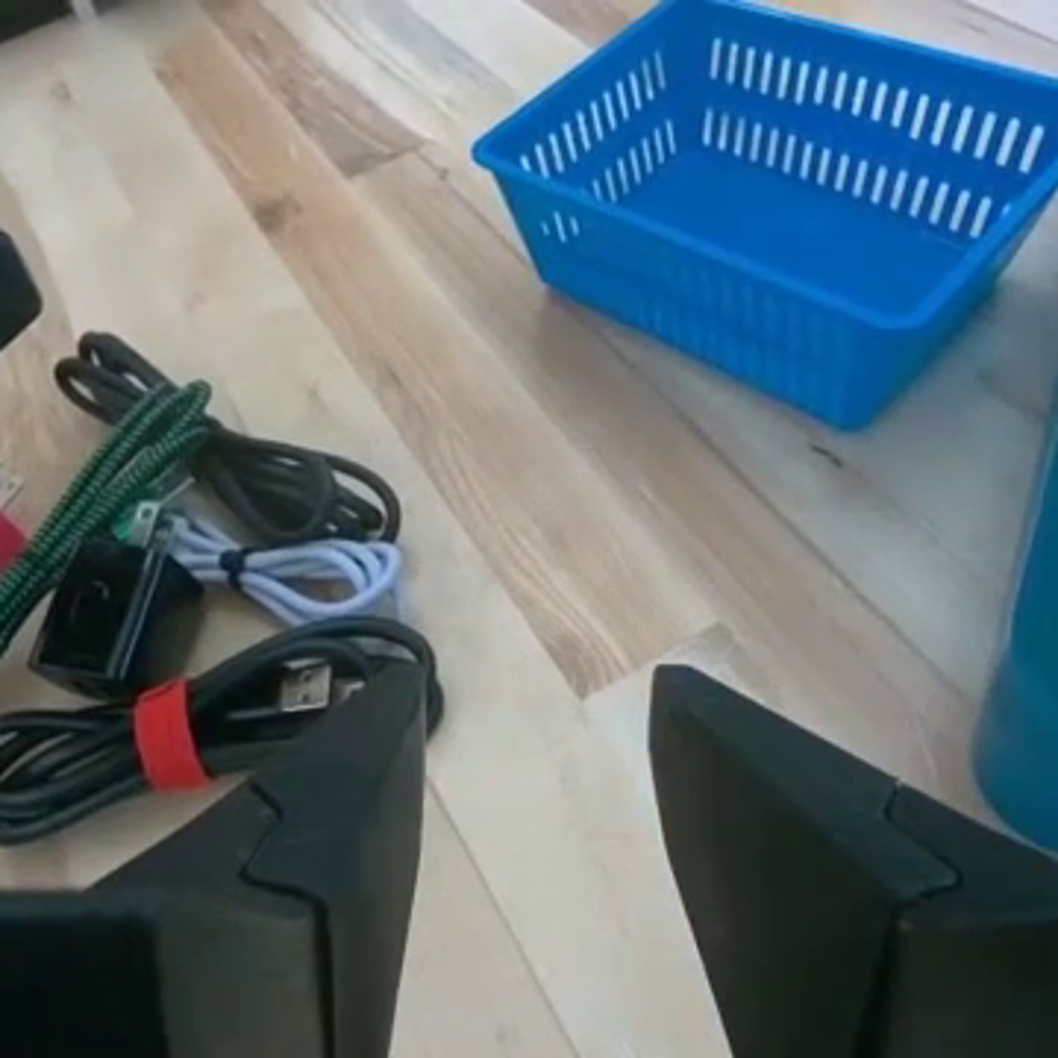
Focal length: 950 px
Is the black plug block at (124, 618) too wide for gripper fingers that max out at 0.7 inches? -> yes
With respect to the picture, does the small blue basket at (783, 174) head down or up to reach the black plug block at (124, 618)? -> down
Which horizontal direction in the frame leads the small blue basket at (783, 174) to the black plug block at (124, 618)? -> left
